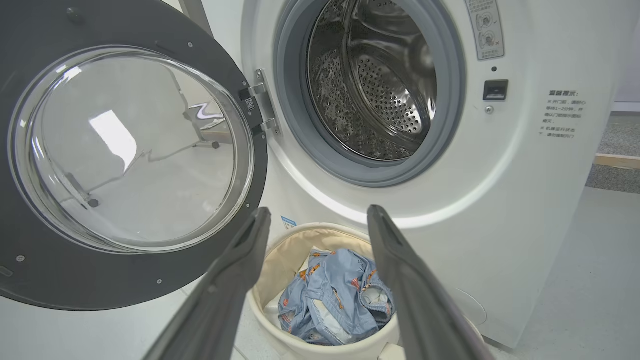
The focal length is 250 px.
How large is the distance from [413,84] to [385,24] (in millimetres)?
157

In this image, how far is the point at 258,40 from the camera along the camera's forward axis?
1.455ft

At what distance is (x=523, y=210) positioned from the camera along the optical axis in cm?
28.4

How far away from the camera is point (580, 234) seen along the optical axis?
23.62 inches

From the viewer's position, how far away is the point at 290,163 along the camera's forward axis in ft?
1.90

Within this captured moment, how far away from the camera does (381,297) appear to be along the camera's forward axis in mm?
384

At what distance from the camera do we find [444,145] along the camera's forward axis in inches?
12.88

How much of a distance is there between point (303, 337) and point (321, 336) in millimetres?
31

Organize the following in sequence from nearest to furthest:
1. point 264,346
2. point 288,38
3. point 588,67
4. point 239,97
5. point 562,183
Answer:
point 588,67, point 562,183, point 288,38, point 239,97, point 264,346

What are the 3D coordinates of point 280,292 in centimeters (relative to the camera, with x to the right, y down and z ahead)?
(-8.0, 24.5, 52.7)

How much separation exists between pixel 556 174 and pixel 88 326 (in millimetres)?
1071

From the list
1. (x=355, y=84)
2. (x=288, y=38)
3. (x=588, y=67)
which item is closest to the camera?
(x=588, y=67)

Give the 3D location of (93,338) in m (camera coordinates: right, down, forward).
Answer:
(-0.597, 0.428, 0.620)

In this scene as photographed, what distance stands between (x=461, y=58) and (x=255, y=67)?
1.198ft

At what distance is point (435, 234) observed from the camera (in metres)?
0.39

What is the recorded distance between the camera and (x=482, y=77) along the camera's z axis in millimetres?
261

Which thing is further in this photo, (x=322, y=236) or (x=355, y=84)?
(x=355, y=84)

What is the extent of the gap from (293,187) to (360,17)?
1.448 feet

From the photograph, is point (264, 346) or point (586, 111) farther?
point (264, 346)

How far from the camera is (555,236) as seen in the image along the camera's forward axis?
10.80 inches

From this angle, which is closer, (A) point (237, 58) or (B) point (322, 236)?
(A) point (237, 58)

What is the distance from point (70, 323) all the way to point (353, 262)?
858 millimetres

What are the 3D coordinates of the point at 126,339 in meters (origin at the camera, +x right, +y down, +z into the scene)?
(-0.489, 0.413, 0.605)
